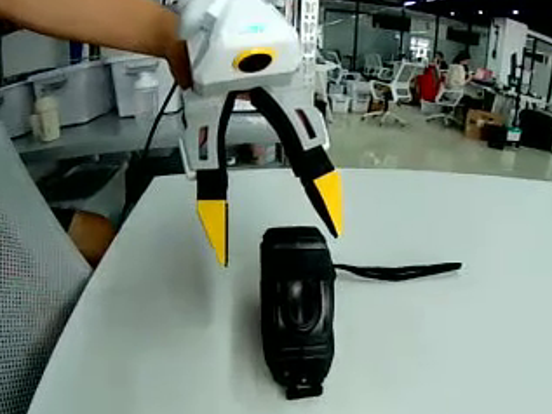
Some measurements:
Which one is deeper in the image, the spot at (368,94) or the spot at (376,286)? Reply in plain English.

The spot at (368,94) is more distant.

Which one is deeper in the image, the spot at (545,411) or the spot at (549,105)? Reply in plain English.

The spot at (549,105) is more distant.

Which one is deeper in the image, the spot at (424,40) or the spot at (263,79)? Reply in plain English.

The spot at (424,40) is more distant.

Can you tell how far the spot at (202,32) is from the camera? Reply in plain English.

About 8.7 inches.

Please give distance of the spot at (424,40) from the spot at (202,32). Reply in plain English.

Straight line: 240.8 inches.

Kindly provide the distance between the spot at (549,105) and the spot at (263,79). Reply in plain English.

Close to 236.0 inches.

